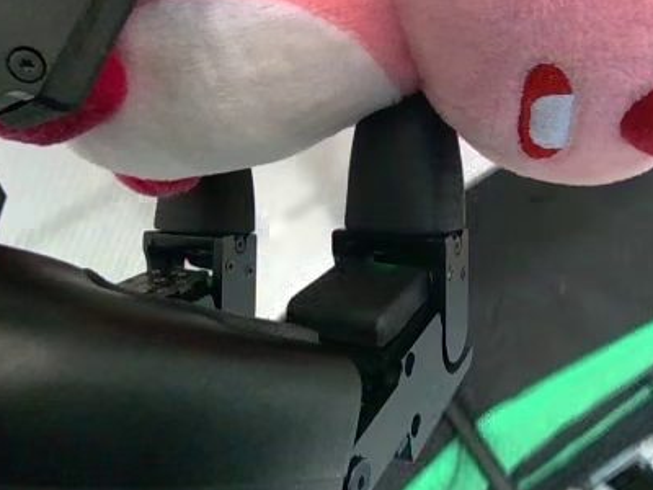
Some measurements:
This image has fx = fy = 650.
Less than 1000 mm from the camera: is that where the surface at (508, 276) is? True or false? True.
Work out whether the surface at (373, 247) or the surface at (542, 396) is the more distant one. The surface at (542, 396).
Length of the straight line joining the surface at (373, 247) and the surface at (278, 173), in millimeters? About 246 mm.
